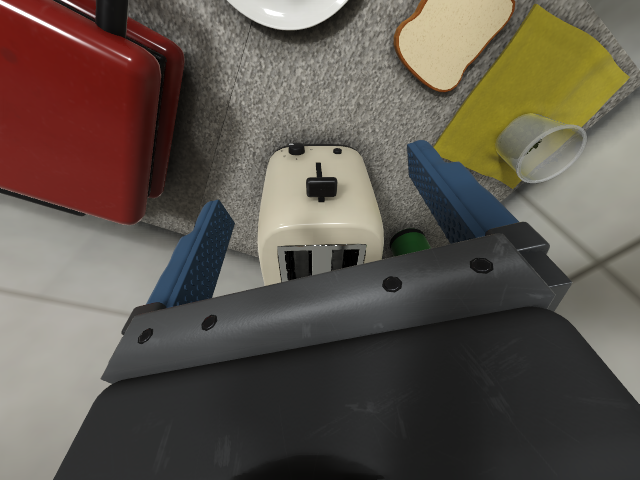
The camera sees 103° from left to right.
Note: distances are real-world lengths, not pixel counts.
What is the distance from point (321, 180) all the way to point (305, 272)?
20.4cm

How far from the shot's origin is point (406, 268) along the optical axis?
65 mm

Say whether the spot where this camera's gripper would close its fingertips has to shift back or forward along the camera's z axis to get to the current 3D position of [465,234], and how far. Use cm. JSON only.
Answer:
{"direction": "back", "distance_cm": 6.2}

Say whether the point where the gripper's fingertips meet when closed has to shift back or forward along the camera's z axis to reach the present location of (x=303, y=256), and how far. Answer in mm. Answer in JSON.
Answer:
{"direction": "forward", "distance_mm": 256}

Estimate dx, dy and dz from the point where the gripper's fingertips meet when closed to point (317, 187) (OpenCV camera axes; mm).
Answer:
(2, -25, 123)

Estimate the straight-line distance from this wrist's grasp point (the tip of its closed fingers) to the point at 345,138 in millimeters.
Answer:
286

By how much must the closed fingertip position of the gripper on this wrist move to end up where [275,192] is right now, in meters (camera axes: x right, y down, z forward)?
(-0.049, -0.026, 0.159)

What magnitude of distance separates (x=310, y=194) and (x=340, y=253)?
0.500ft

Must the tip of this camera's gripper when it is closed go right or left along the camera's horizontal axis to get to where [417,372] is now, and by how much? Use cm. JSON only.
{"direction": "right", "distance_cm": 2.3}

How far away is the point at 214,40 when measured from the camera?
313 mm

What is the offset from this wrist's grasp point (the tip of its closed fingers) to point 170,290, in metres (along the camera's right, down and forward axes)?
(-0.057, 0.052, -0.047)

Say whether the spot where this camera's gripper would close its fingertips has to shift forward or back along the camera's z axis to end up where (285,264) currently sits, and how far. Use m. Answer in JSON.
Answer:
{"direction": "forward", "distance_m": 0.162}

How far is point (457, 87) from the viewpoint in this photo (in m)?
0.362

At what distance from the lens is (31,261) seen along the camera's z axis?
1.218 ft

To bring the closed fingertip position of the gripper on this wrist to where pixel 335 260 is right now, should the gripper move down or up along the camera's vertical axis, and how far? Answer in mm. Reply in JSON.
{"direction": "down", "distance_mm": 65}

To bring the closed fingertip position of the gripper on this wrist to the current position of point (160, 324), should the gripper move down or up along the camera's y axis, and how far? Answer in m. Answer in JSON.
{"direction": "down", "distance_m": 0.056}

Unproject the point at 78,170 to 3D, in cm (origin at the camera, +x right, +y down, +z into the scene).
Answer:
(-27.7, -8.0, 29.3)

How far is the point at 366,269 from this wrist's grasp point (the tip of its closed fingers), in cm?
9.3

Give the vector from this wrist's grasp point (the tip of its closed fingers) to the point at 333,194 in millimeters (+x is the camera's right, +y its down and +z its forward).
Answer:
(19, -19, 130)
